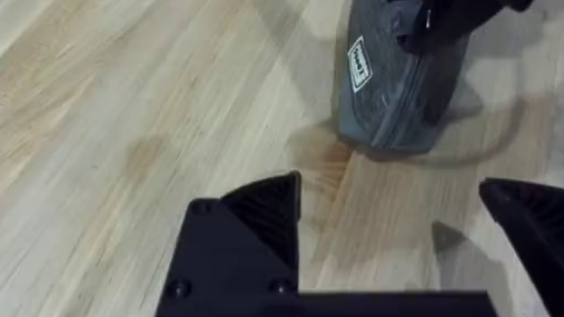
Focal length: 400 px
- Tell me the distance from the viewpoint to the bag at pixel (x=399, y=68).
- 250mm.
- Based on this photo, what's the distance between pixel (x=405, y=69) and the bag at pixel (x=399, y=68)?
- 4mm.
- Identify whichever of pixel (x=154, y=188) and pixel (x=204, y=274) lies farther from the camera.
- Pixel (x=154, y=188).
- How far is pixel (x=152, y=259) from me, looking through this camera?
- 290mm.
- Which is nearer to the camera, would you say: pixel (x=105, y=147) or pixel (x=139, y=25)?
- Pixel (x=105, y=147).
